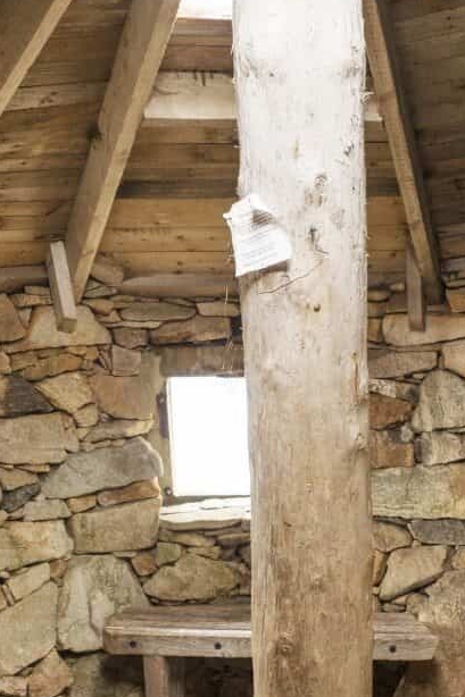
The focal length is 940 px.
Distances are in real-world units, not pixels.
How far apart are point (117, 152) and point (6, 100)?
0.47m

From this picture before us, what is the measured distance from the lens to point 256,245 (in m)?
1.89

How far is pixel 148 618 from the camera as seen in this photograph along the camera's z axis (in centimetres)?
424

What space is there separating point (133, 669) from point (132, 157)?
2.34 m

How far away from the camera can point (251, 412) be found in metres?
1.93

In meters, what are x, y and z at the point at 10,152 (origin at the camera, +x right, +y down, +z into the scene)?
(-0.78, -0.68, 3.48)

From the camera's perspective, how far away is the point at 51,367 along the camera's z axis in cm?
424

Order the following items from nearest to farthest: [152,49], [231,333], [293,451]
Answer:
[293,451] → [152,49] → [231,333]

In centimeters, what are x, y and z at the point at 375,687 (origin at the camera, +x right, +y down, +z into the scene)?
(70, 168, 446)

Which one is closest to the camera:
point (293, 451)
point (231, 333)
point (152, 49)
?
point (293, 451)

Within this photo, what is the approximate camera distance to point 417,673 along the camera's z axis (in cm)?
412

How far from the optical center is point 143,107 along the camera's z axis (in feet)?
10.3

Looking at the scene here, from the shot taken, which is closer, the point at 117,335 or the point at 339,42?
the point at 339,42

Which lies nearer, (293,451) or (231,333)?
(293,451)

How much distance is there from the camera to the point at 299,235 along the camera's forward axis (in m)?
1.87

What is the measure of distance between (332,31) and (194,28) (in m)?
1.32

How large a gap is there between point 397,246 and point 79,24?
1.69 m

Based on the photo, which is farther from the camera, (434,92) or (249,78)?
(434,92)

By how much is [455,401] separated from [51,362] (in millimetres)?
1803

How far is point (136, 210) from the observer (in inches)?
157

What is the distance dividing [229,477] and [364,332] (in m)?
3.11

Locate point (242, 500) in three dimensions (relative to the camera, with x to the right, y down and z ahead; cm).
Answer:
(5, 78, 478)

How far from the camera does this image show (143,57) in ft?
9.55
